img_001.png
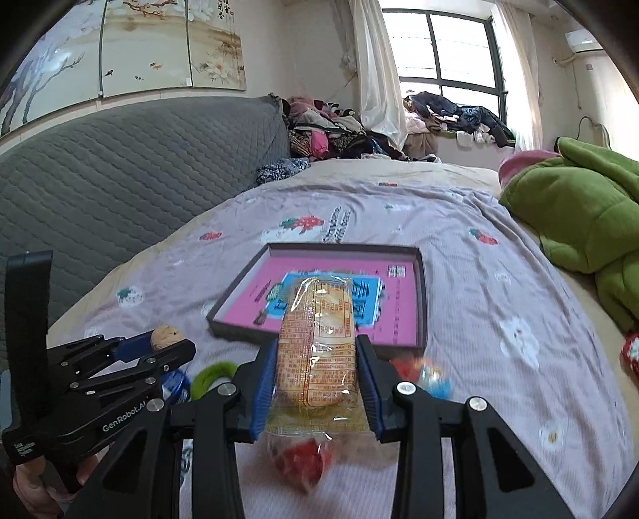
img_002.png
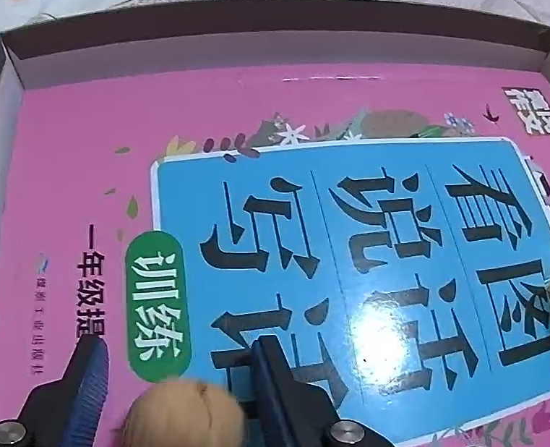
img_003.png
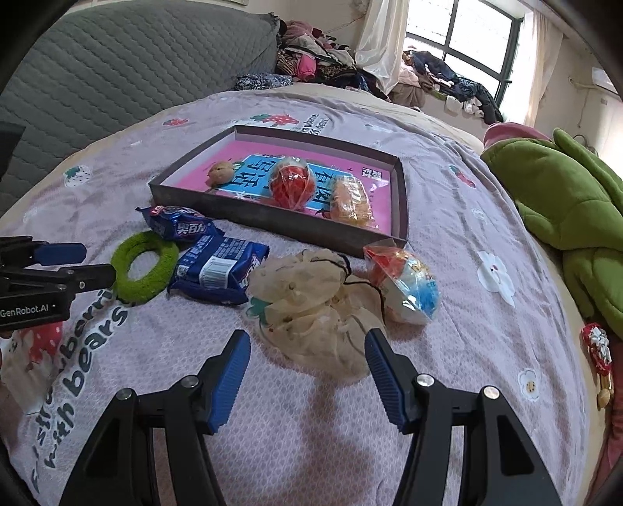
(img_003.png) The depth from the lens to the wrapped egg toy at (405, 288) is 16.1 cm.
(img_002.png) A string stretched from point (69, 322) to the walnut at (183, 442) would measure 6.0 cm.
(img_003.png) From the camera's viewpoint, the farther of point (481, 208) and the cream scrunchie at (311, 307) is point (481, 208).
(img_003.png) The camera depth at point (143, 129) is 43.0 cm.
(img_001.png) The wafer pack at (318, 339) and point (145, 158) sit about 96.6 cm from each other.
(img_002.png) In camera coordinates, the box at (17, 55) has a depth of 16.3 cm.
